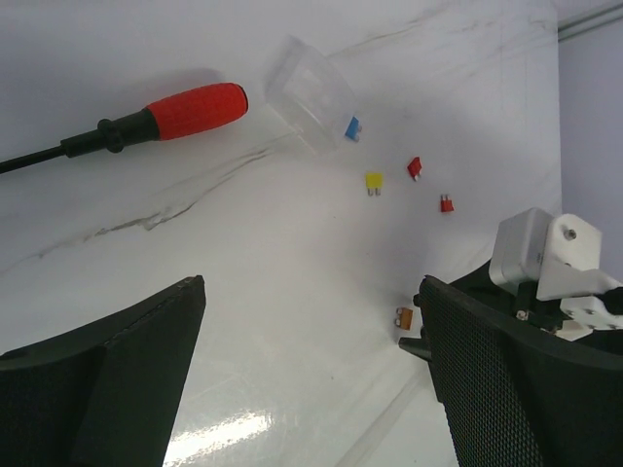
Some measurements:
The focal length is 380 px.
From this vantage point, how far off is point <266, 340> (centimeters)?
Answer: It's roughly 24.9 centimeters from the lens.
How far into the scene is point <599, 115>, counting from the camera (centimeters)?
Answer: The depth is 70.5 centimeters.
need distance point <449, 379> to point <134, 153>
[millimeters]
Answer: Around 180 millimeters, point to point.
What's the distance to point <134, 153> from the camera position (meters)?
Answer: 0.198 meters or so.
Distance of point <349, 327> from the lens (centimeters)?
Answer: 30.3 centimeters or so.
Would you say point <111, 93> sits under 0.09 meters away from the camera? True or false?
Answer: False.
